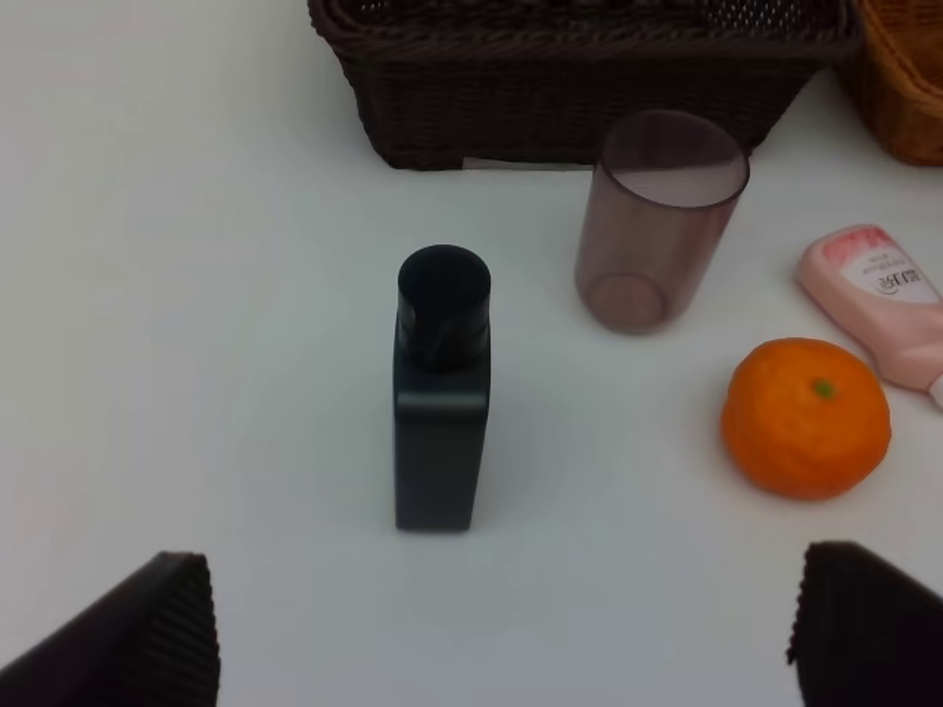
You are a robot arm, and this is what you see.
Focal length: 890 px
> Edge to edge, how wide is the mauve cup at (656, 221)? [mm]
approx. 64 mm
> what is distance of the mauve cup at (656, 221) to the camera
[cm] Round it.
approx. 39 cm
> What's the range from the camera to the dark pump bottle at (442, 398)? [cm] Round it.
approx. 30 cm
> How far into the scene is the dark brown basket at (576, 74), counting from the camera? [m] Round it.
approx. 0.47 m
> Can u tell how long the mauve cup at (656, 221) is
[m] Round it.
approx. 0.11 m
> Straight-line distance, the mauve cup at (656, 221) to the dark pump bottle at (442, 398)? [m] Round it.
approx. 0.15 m
